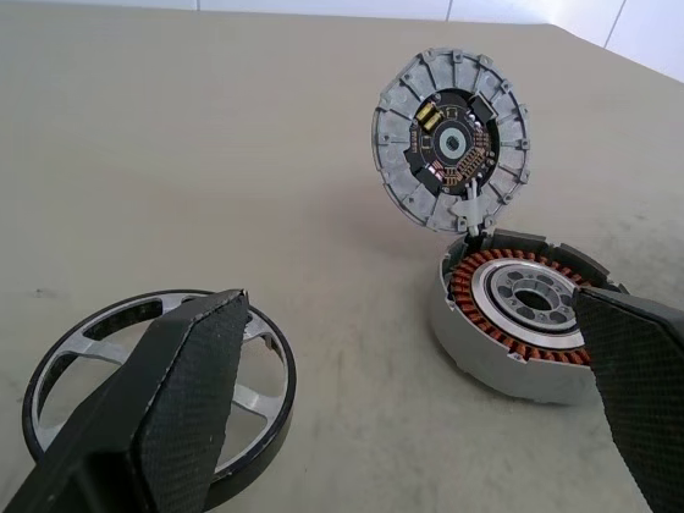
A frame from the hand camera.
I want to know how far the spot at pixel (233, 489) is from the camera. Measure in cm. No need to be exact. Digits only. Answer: 15
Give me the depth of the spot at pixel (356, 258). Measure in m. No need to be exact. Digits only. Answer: 0.27
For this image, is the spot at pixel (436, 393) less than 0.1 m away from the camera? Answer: no
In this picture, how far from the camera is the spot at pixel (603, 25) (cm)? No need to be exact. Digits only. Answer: 89
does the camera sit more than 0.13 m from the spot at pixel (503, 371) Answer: yes
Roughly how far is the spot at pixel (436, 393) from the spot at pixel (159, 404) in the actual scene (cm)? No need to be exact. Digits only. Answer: 16
